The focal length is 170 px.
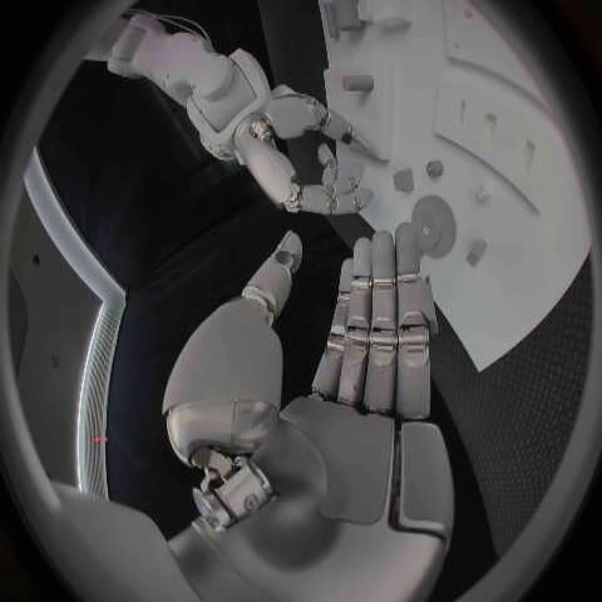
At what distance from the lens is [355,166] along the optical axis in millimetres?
248
